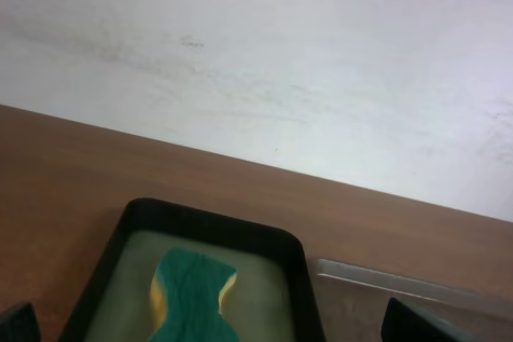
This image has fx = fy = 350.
lateral delta fingertips to the sponge seen at (192,314)
Measure in meters. Answer in JSON. Count right as positive.

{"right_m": -0.015}

would 0.2 m of forward travel leave the gripper short of the sponge seen at (192,314)
Answer in JSON.

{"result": false}

